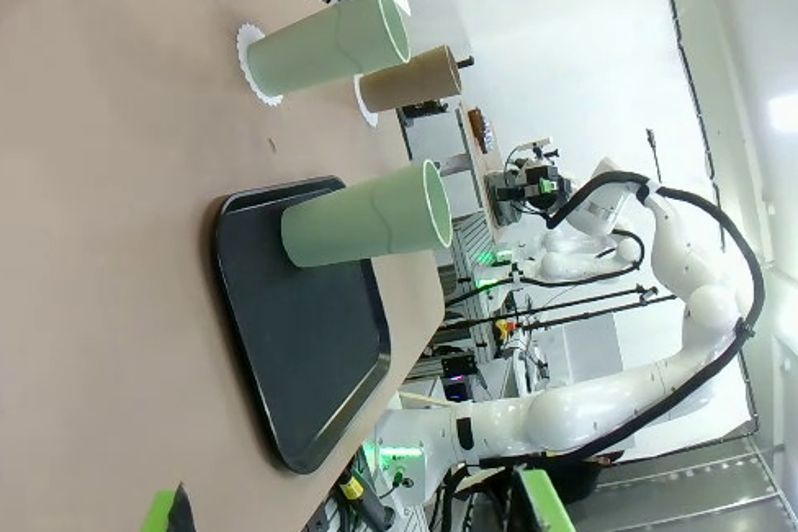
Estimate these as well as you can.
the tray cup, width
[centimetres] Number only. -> 7.0
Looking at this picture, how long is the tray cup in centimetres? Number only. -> 17.0
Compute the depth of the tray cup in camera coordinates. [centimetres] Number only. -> 54.6
